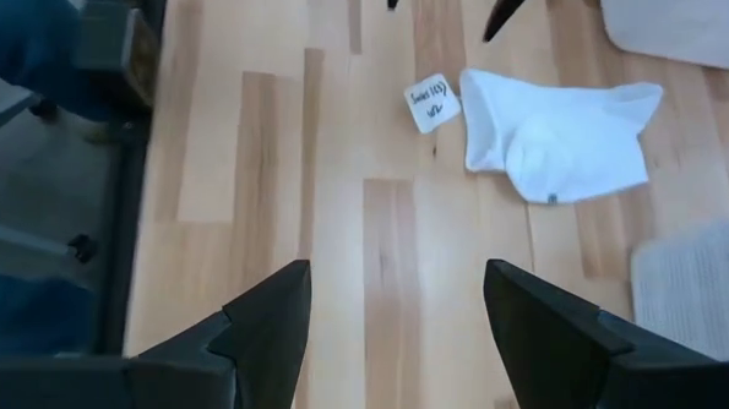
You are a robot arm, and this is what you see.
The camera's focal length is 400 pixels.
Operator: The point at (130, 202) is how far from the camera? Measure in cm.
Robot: 24.5 cm
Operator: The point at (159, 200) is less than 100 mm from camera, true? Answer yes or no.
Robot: No
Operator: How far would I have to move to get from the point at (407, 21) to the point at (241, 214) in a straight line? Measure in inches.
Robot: 8.2 in
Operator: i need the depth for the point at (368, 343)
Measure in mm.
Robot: 259 mm
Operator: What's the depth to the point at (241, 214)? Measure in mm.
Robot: 260 mm
